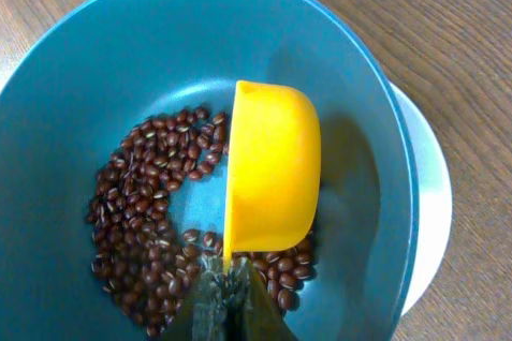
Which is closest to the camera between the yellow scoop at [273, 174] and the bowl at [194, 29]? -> the yellow scoop
